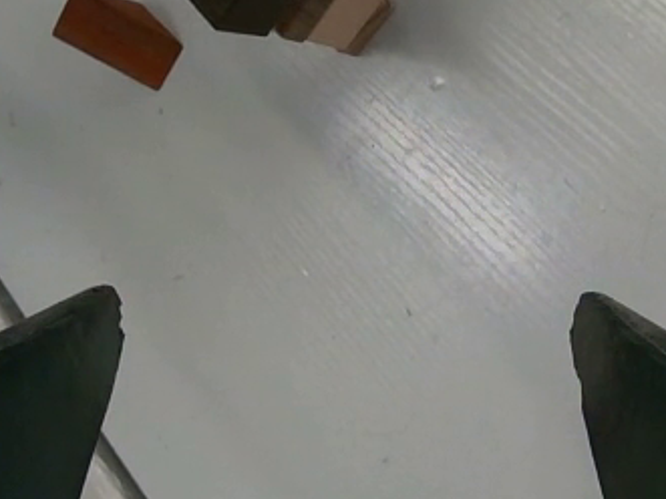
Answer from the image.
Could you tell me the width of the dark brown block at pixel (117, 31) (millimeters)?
35 mm or so.

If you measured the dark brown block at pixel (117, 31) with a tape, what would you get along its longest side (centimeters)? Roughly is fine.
Somewhere around 6 cm.

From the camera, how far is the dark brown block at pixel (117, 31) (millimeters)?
Around 396 mm.

